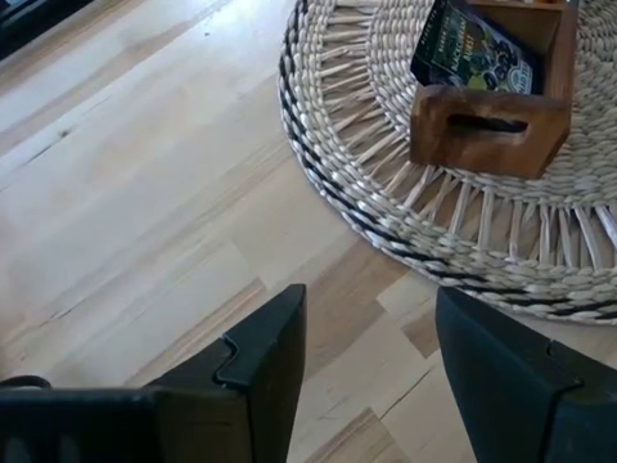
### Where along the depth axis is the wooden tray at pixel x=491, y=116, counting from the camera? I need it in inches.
around 8.1 inches

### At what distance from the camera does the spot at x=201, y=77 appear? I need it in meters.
around 0.328 meters

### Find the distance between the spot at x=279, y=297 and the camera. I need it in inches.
around 3.8 inches

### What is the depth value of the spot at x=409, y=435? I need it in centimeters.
around 21.0 centimeters

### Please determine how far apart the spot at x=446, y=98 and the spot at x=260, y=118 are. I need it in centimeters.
around 14.3 centimeters

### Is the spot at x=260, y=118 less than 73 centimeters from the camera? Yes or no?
yes

